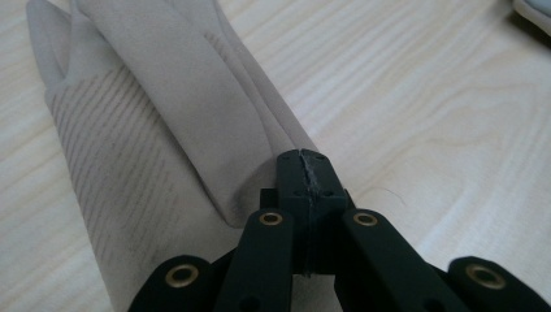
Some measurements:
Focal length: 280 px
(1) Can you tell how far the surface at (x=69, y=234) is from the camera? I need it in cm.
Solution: 10.7cm
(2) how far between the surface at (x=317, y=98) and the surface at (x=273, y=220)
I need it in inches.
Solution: 3.1in
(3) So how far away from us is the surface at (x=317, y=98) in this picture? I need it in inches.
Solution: 5.2in
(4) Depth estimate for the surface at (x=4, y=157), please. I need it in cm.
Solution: 11.6cm
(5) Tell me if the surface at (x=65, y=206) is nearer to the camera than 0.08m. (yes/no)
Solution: No
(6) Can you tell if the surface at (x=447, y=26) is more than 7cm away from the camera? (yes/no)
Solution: Yes
